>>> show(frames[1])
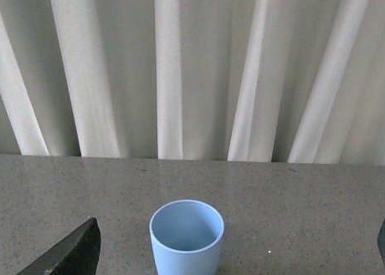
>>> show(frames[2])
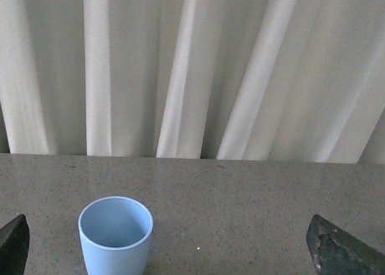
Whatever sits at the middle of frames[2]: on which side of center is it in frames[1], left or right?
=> right
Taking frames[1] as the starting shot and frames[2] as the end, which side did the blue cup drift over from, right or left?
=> right
